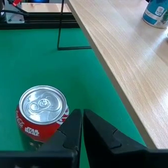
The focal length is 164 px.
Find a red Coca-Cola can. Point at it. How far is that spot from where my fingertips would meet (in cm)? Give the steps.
Where the fingertips would meet: pixel (85, 117), depth ≈ 10.9 cm
Red Coca-Cola can: pixel (41, 113), depth ≈ 18.0 cm
Forward = object depth - fingertip depth = 18.0 - 10.9 = 7.1 cm
Right of the fingertips ≈ -4.1 cm
Down from the fingertips ≈ 0.8 cm
Total distance = √(forward² + right² + down²) = √(7.1² + (-4.1)² + 0.8²) = 8.2 cm
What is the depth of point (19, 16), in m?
0.503
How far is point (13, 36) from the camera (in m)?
0.469
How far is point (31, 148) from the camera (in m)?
0.216
